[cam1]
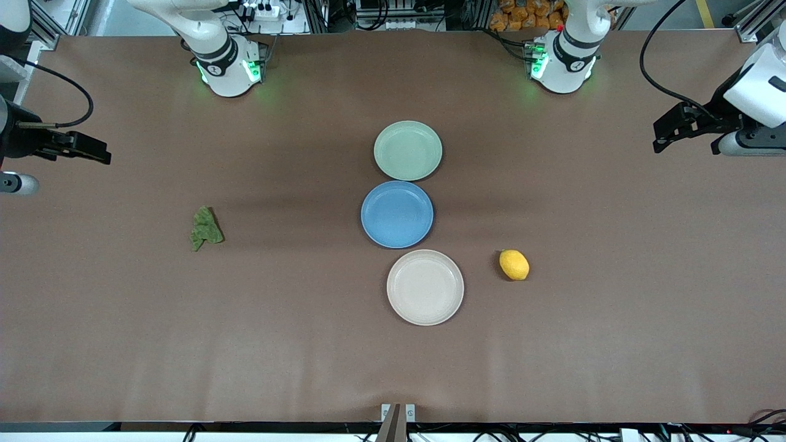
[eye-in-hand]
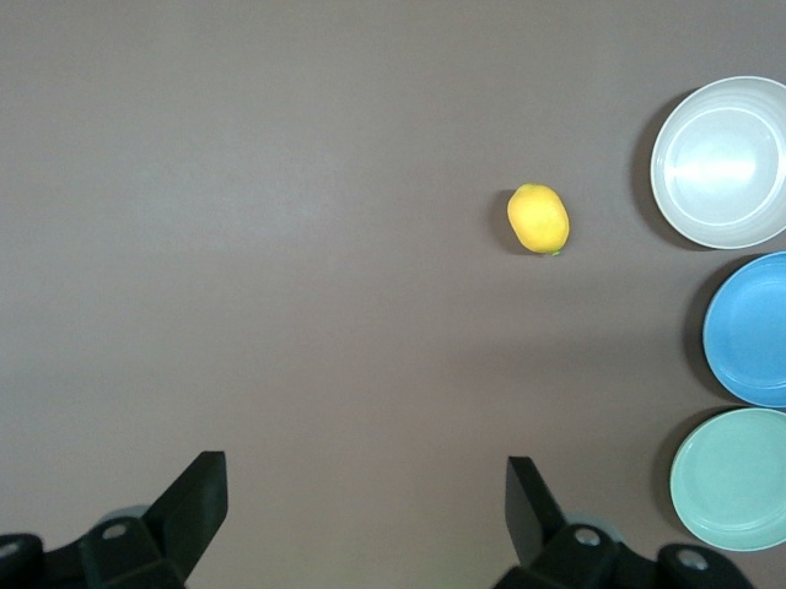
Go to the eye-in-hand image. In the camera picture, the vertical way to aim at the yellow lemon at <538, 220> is up.
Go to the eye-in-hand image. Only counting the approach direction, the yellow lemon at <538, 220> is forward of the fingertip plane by 38.6 cm.
